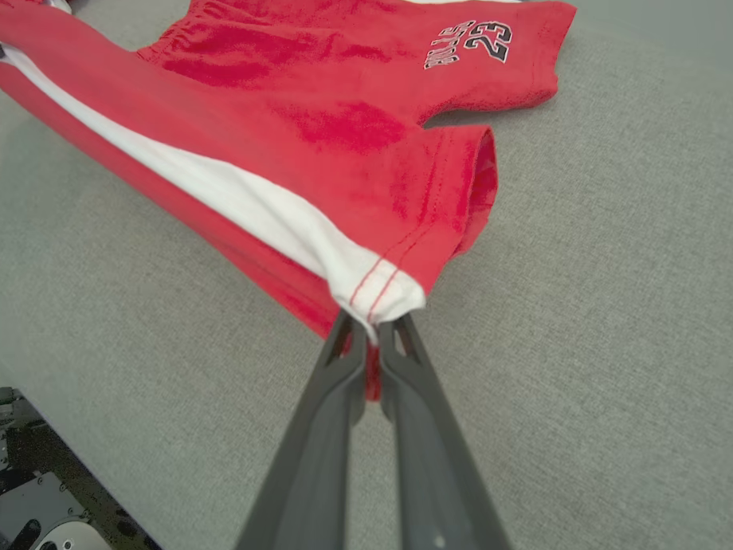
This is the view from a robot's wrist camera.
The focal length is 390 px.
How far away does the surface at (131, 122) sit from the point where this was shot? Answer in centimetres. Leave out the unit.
19.7

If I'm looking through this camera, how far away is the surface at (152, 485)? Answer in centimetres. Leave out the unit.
23.4

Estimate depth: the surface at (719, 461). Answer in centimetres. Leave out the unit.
19.1

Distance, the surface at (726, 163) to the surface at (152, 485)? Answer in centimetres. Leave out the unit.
41.9

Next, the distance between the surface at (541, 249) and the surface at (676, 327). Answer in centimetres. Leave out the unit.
8.2

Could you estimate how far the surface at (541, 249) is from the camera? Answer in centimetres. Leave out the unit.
24.1

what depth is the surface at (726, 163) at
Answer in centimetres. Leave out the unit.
25.4

